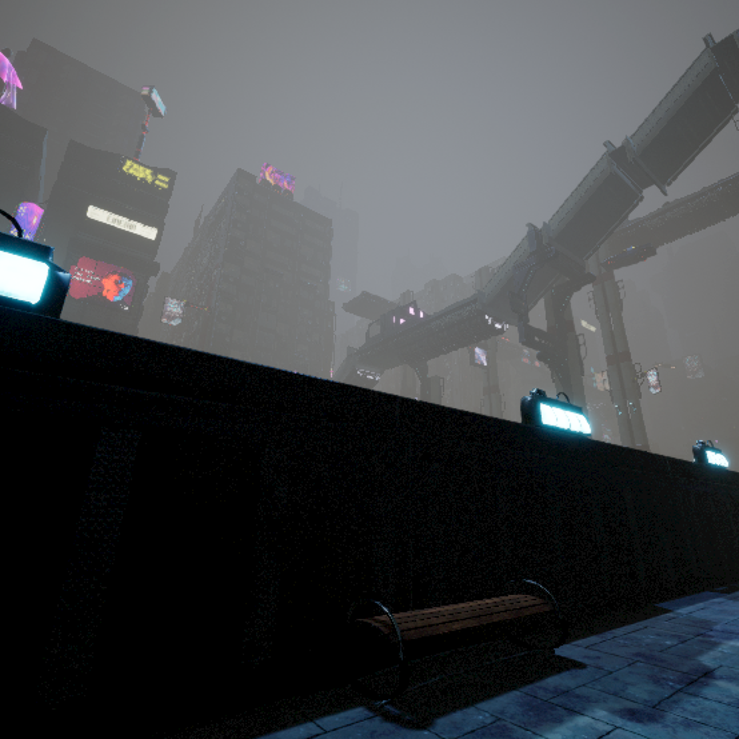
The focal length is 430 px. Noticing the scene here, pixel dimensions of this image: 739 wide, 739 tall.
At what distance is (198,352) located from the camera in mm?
2845

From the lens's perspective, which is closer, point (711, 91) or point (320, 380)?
point (320, 380)

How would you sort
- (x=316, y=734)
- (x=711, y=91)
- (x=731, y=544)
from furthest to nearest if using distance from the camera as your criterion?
(x=711, y=91) → (x=731, y=544) → (x=316, y=734)

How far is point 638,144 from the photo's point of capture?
2723 centimetres

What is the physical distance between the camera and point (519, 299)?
3092 cm

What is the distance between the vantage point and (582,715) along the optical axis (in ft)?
7.91

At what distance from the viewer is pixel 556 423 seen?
524cm

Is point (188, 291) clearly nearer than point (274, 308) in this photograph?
No

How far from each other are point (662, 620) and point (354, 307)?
5904cm

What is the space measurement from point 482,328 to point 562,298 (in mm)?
6904

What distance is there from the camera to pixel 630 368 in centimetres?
4029

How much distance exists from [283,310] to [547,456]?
63344 mm

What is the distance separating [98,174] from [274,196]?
2446 centimetres

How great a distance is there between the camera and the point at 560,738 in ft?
7.12

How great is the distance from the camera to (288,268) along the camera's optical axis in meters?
67.5

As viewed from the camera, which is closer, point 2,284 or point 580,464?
point 2,284

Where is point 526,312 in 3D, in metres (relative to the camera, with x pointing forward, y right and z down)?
(31.16, 11.62, -4.35)

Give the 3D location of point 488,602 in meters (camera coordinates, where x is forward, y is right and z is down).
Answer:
(3.19, 0.88, 1.68)

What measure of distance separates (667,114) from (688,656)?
33658mm

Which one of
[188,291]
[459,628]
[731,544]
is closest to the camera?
[459,628]

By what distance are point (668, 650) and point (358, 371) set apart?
46.6m

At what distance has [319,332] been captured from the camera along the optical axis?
6831 cm

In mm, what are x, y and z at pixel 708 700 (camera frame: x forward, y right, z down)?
(2610, 2034, 1969)
